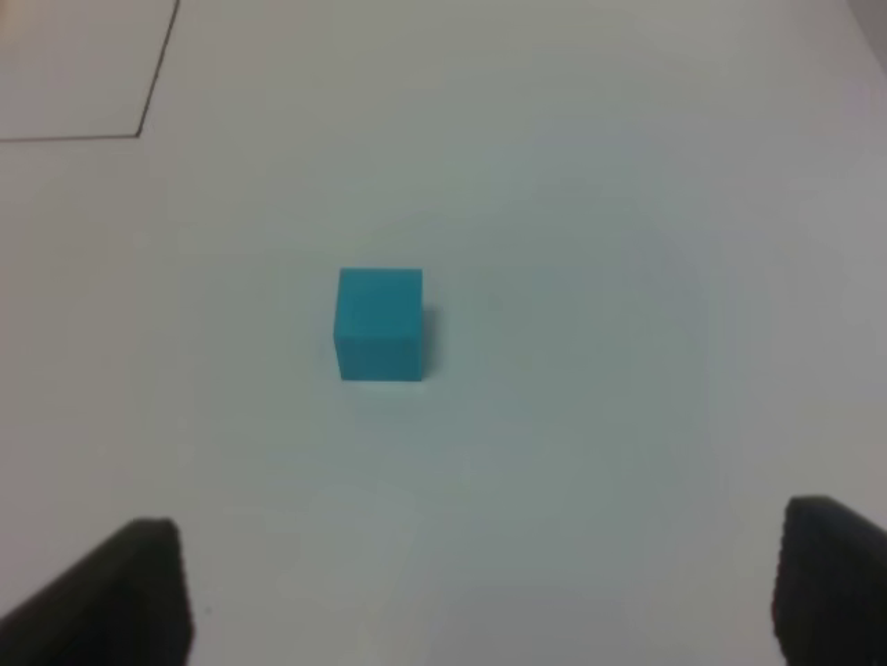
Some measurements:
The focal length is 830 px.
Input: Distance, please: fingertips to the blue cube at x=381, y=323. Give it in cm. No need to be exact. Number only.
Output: 24
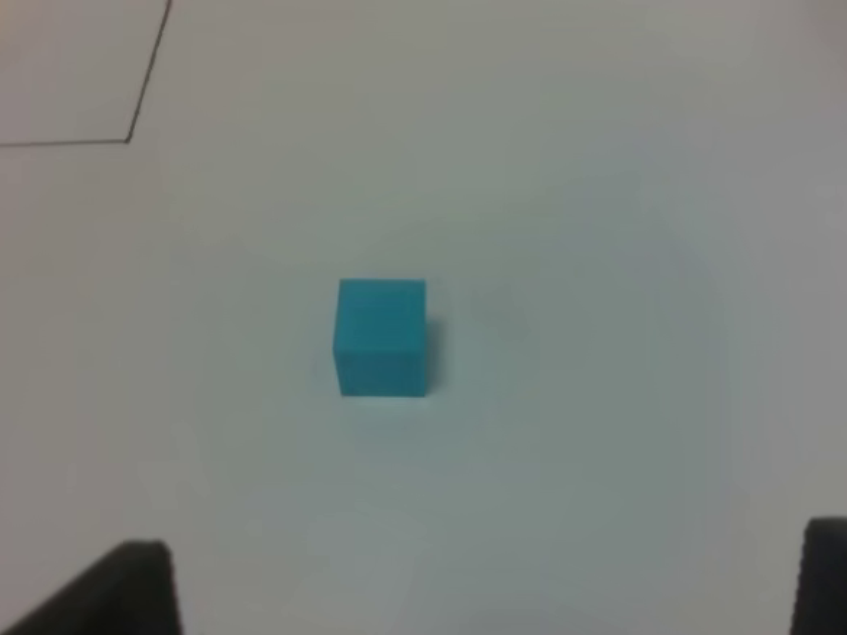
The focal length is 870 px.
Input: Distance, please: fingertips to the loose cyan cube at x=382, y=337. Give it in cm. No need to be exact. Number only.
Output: 24
